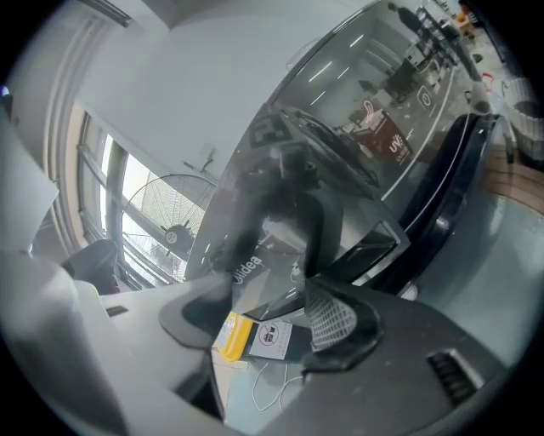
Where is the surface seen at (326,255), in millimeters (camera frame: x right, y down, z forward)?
(45, 32, 95)

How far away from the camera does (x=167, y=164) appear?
0.767 meters

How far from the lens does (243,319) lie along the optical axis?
0.502 m

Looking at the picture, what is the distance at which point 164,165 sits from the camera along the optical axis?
76.7cm

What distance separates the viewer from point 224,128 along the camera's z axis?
690 mm

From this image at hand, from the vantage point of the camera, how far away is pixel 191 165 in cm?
76.8

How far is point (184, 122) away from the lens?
66.2 cm

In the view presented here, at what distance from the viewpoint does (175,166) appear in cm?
77.3

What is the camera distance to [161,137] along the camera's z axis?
68.9 cm

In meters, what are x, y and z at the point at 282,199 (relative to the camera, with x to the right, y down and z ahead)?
(0.008, -0.009, 0.080)

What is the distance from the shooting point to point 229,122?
2.221ft

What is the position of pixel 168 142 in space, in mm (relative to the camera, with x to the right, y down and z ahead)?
(-727, -514, 708)

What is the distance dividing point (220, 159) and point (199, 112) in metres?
0.360
